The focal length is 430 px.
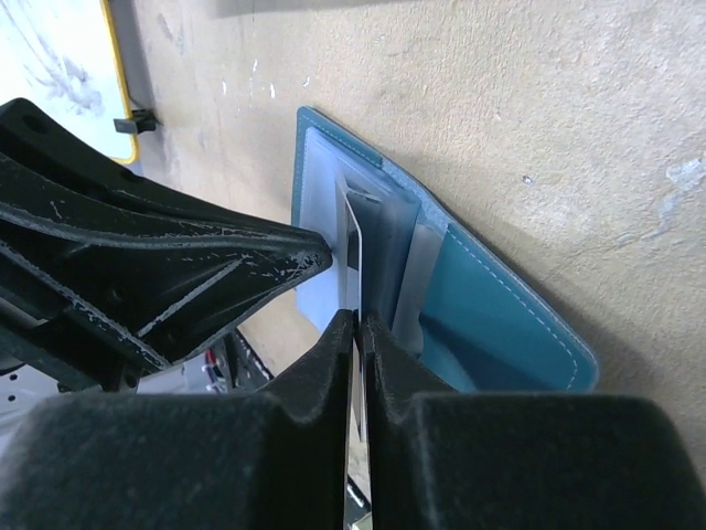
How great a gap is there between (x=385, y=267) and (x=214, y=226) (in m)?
0.065

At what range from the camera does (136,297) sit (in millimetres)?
167

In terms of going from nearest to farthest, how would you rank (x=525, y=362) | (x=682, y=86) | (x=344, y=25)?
(x=682, y=86), (x=525, y=362), (x=344, y=25)

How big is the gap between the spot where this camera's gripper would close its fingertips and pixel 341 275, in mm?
34

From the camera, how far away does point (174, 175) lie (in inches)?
18.34

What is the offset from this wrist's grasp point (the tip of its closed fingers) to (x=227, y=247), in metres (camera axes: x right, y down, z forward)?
(-0.049, -0.025, 0.014)

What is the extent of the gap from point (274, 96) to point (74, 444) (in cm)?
21.3

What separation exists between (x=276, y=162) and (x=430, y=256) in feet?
0.419

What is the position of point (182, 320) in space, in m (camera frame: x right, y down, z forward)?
(-0.074, 0.021, 0.179)

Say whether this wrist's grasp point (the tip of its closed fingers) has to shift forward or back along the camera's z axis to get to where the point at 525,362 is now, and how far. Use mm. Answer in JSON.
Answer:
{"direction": "back", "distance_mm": 25}

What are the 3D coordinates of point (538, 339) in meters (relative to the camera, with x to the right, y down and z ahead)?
(0.049, 0.019, 0.118)

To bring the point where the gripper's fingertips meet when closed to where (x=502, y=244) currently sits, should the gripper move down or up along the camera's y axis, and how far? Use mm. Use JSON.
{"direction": "up", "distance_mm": 23}

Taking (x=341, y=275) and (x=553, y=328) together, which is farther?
(x=341, y=275)

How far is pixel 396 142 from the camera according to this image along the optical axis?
0.152 meters

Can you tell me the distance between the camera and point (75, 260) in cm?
14.6

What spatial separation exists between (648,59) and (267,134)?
7.52 inches

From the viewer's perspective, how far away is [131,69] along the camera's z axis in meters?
0.484

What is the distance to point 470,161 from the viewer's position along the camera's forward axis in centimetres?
12.7

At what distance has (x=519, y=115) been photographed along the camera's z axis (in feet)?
0.359

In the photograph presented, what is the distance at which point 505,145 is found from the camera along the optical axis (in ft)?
0.378

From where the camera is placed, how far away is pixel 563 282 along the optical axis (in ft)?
0.369

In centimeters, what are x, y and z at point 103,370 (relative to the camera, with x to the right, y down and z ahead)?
(-9.8, 3.8, 16.3)

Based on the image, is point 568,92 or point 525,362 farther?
point 525,362

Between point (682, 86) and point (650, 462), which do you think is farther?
point (682, 86)

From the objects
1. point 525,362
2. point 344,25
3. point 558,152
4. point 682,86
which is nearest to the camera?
point 682,86

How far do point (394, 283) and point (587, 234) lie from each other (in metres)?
0.072

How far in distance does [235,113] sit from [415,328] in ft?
0.617
